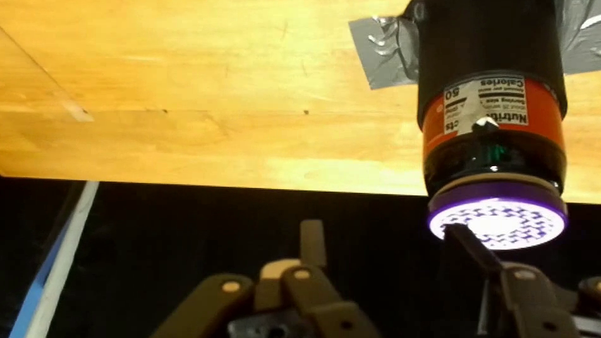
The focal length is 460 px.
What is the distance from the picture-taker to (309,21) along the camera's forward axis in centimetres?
32.1

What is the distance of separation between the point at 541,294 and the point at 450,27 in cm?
19.3

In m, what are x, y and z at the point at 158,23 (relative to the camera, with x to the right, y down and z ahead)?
(-0.104, -0.107, 0.344)

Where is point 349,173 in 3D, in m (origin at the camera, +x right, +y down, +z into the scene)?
(0.053, 0.005, 0.502)

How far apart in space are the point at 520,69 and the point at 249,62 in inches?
7.90

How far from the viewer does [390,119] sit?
40.6cm

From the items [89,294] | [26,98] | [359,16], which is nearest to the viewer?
[359,16]

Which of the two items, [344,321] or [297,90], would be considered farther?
[297,90]

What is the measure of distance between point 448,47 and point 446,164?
0.07m

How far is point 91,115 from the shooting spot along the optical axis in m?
0.47

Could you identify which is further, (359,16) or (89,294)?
(89,294)

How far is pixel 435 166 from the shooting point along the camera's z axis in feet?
0.81

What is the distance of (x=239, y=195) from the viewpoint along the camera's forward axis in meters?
0.84

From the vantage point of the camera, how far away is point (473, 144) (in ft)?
0.76

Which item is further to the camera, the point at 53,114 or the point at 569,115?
the point at 53,114

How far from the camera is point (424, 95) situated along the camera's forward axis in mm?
276

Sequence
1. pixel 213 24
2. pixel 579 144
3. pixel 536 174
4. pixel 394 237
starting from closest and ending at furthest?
pixel 536 174 < pixel 213 24 < pixel 579 144 < pixel 394 237

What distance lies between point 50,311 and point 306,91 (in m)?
0.69

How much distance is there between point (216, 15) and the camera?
0.33 meters

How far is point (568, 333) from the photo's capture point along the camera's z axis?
0.09 metres

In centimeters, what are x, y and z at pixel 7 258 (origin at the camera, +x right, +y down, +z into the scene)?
(-49.8, 15.3, 78.5)

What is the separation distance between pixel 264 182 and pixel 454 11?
32.9 centimetres

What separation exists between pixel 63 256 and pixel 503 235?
81.4 centimetres
